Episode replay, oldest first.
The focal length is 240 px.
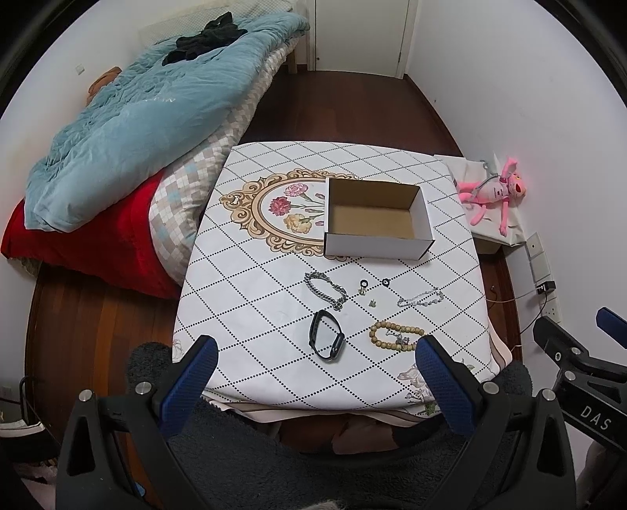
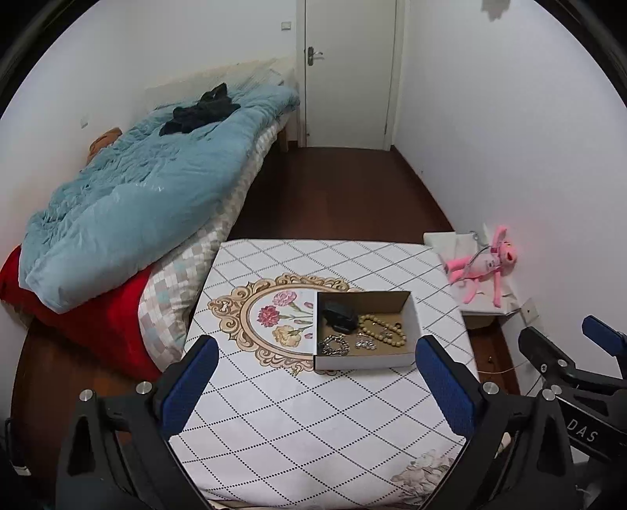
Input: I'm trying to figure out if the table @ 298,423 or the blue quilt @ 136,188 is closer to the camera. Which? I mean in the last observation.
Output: The table.
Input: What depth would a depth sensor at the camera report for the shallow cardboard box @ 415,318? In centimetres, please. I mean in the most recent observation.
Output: 38.5cm.
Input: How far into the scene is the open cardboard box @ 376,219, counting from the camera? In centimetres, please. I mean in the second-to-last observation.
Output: 44.7cm.
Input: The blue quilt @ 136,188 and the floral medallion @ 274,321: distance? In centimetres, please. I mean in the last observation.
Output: 48.2cm.
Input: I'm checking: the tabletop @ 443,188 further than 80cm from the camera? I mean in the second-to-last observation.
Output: No.
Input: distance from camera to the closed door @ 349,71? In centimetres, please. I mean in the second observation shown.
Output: 161.2cm.
